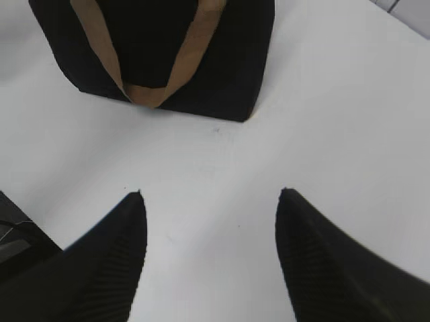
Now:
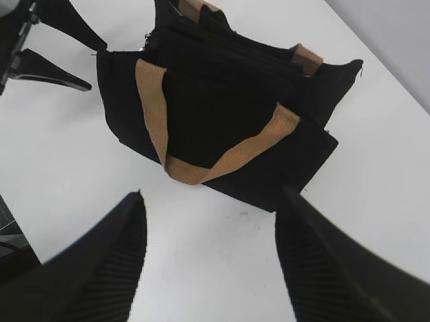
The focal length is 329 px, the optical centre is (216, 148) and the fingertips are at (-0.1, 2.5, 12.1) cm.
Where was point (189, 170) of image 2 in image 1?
[150, 94]
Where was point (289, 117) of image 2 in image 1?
out of view
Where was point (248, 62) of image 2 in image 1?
out of view
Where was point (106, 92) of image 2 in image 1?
[46, 23]
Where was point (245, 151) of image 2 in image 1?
[195, 47]
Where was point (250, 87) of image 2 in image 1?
out of view
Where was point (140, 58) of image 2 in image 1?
out of view
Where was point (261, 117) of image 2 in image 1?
out of view
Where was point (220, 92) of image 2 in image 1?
out of view
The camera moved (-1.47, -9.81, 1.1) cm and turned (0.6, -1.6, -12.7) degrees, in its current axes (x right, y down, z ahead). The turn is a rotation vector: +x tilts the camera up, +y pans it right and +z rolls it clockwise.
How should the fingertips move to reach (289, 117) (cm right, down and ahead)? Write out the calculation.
In image 1: out of view, so can't triangulate
Depth ≈ 27.7 cm
Right of the camera = (x - centre x) × depth / focal length = (289 - 216) × 27.7 / 329 = 6.1 cm
Down from the camera = (y - centre y) × depth / focal length = (117 - 148) × 27.7 / 329 = -2.6 cm
Offset = (right, down, depth) - fingertips = (6.1, -2.6, 27.7) - (-0.1, 2.5, 12.1) = (6.2, -5.1, 15.6) cm
Would the fingertips close on that exact spot? no
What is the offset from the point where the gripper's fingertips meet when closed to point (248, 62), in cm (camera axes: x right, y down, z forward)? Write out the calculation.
In image 1: out of view, so can't triangulate
Depth ≈ 29.0 cm
Right of the camera = (x - centre x) × depth / focal length = (248 - 216) × 29.0 / 329 = 2.8 cm
Down from the camera = (y - centre y) × depth / focal length = (62 - 148) × 29.0 / 329 = -7.6 cm
Offset = (right, down, depth) - fingertips = (2.8, -7.6, 29.0) - (-0.1, 2.5, 12.1) = (2.9, -10.1, 16.9) cm
Would the fingertips close on that exact spot? no
